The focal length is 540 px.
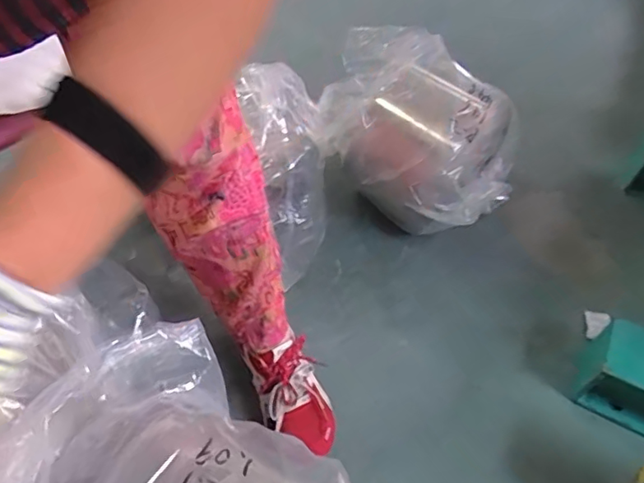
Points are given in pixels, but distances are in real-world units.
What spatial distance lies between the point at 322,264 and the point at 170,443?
603mm

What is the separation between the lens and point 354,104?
37.80 inches

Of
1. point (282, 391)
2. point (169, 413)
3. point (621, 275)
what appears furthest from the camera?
point (621, 275)

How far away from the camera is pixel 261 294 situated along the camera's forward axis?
70.0cm

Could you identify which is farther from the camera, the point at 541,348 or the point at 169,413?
the point at 541,348

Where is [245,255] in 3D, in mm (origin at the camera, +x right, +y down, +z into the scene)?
(-93, 17, 645)

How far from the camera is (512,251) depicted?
980 mm

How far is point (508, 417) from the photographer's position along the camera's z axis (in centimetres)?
84.7

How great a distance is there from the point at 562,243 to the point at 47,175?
1004 millimetres

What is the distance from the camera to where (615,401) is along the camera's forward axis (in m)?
0.854

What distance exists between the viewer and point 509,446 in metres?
0.823

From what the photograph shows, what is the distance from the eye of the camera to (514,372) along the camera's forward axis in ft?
2.913

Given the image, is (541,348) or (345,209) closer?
(541,348)

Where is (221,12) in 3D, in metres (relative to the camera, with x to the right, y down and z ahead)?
(-0.044, -0.100, 0.231)

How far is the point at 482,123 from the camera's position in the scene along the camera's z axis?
87.3 centimetres

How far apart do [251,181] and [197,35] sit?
36.2 centimetres

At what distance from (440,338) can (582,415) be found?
22.2cm

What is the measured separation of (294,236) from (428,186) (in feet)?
0.732

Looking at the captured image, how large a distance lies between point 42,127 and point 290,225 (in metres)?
0.634

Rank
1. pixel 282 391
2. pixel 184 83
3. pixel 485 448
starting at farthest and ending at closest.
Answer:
pixel 485 448
pixel 282 391
pixel 184 83

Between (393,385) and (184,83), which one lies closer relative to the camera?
(184,83)

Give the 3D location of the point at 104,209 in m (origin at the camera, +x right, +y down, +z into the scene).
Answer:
(-0.102, -0.015, 0.245)

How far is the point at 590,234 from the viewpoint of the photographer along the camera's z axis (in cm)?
104.2
